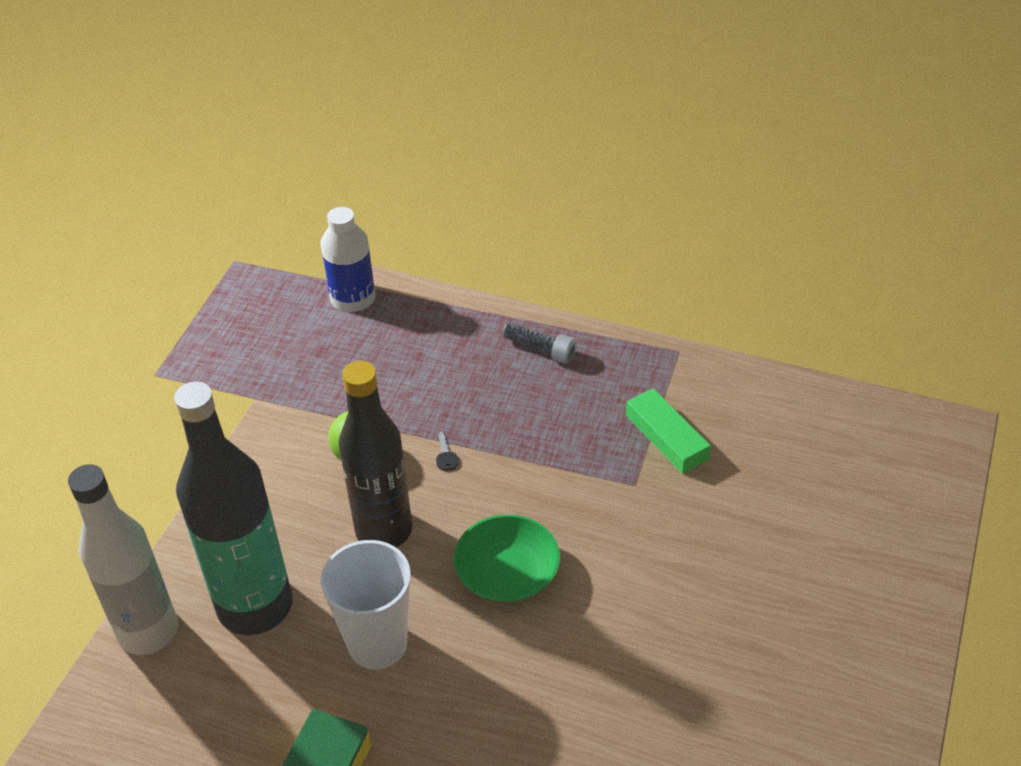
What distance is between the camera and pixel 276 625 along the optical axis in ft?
4.233

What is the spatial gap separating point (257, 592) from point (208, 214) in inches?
84.05

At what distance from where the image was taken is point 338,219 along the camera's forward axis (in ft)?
4.978

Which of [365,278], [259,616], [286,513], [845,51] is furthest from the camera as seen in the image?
[845,51]

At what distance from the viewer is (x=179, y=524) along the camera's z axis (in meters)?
1.380

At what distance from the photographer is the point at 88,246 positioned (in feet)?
10.347

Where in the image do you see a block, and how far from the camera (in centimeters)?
(668,431), 141.8 centimeters

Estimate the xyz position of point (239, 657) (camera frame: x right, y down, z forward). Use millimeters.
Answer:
(-259, 263, 1268)

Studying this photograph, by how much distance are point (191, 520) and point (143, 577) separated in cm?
8.6

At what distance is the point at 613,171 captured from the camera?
129.80 inches

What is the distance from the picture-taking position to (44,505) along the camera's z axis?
2.613 metres

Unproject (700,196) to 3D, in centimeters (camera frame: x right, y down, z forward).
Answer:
(46.2, -45.4, 322.1)

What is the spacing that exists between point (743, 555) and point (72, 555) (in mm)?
1609

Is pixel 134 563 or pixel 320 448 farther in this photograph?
pixel 320 448

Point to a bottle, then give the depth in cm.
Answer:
(373, 462), 125.0 cm

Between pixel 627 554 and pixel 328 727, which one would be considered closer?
pixel 328 727

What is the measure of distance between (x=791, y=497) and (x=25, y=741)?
78.4 centimetres

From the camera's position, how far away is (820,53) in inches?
143.04

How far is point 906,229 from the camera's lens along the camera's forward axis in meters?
3.115
